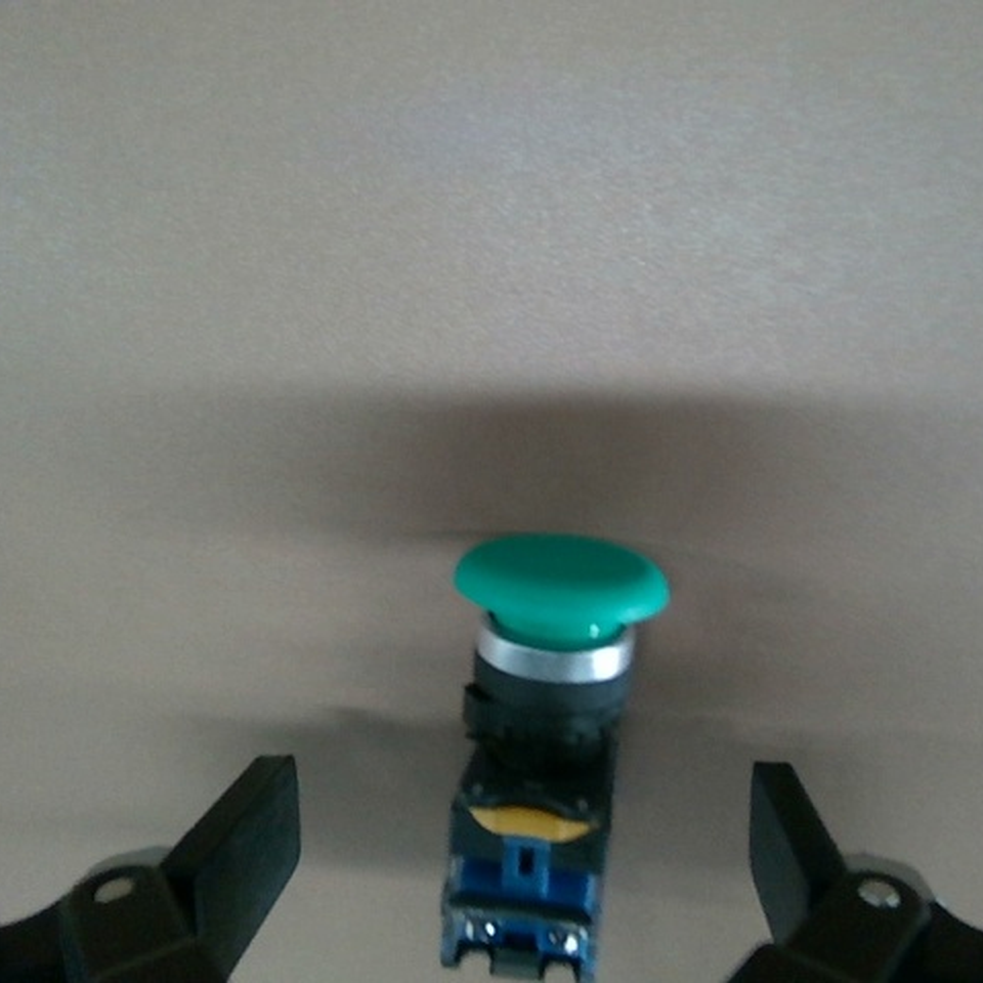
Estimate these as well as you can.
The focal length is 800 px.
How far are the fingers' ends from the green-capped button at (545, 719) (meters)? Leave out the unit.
0.036
